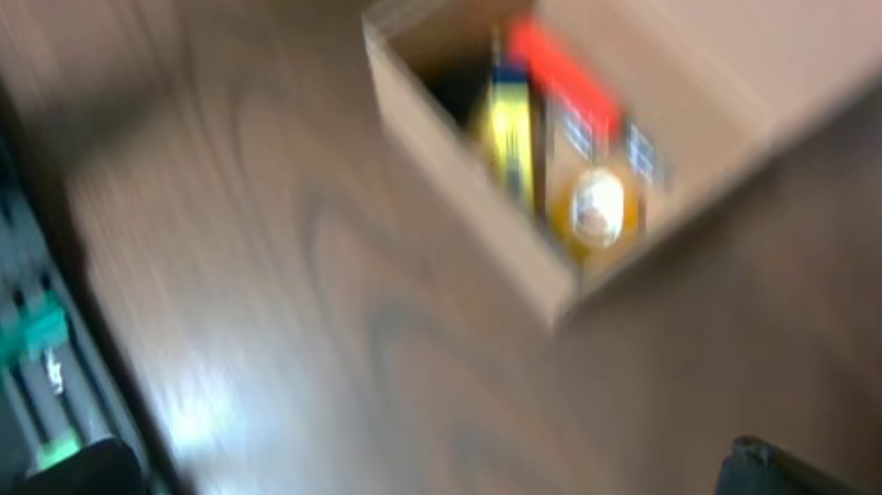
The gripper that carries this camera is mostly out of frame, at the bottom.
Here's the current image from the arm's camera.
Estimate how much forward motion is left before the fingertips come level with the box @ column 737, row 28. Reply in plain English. 29.2 centimetres forward.
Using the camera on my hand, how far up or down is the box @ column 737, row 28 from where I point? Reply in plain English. Go 5.2 centimetres up.
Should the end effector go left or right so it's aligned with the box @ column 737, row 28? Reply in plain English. Pretty sure it's right.
